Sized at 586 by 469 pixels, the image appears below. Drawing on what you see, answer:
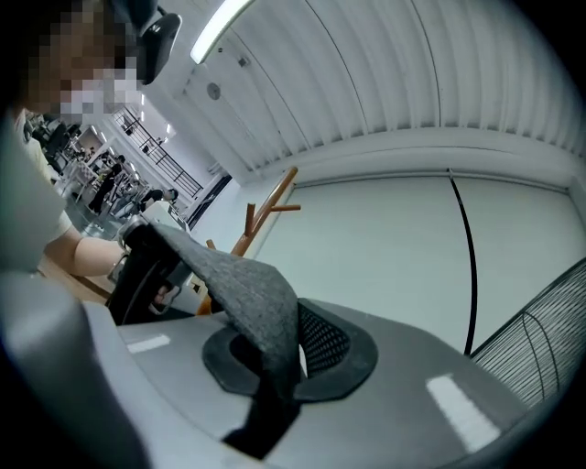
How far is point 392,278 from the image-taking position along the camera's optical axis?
2.349 ft

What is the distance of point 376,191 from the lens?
45.07 inches

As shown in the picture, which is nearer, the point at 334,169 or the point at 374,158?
the point at 374,158

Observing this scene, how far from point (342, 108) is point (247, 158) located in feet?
5.874

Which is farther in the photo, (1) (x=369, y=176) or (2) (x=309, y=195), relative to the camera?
(2) (x=309, y=195)

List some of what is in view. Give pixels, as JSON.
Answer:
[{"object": "grey strap", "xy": [252, 303]}]

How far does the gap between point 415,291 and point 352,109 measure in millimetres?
1645

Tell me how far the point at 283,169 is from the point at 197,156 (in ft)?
23.936

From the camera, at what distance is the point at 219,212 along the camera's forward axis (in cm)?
239.7

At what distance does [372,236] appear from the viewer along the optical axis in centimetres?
94.1

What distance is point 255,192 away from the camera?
1.998 m

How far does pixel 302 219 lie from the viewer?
1.439 meters

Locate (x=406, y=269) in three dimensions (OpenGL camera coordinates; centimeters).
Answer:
(68.2, -22.7, -69.6)

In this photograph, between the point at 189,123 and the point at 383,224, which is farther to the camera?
the point at 189,123

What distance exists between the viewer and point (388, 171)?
1.165m

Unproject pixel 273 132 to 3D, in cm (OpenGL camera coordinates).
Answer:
(-29.3, 136.9, -162.3)

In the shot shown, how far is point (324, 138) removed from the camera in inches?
57.35

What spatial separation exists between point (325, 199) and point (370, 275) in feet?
3.011
